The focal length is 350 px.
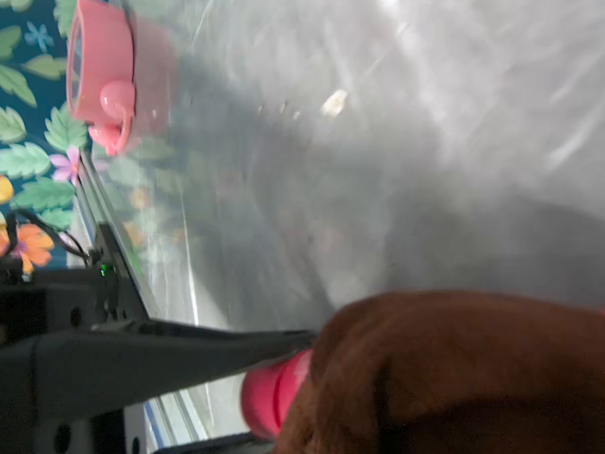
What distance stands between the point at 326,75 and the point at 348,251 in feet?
0.23

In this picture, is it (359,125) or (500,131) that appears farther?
(359,125)

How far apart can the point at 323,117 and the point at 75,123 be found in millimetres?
598

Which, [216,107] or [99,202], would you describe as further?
[99,202]

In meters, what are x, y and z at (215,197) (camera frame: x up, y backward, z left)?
(0.017, -0.224, 0.052)

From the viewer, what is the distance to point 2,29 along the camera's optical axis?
0.52 metres

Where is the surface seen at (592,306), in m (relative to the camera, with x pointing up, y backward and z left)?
(-0.017, -0.071, -0.066)

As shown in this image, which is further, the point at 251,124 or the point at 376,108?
the point at 251,124

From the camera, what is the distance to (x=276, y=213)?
171 millimetres

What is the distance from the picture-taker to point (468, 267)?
9.4cm

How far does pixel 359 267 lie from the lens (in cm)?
12.7

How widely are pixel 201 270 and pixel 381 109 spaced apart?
163 millimetres

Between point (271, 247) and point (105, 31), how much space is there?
337mm

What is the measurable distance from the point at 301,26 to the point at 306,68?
2.0 centimetres

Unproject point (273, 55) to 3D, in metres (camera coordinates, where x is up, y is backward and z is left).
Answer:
(0.080, -0.177, 0.013)

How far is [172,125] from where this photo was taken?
0.29 m

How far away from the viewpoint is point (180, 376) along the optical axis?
12.4 centimetres

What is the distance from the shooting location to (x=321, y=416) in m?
0.07

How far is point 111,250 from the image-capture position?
405mm

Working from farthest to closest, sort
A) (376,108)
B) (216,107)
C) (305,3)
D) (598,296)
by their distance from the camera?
(216,107), (305,3), (376,108), (598,296)

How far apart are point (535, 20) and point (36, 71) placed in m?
0.66

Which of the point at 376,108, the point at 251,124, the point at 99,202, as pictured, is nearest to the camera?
the point at 376,108

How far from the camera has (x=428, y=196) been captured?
10.5 cm
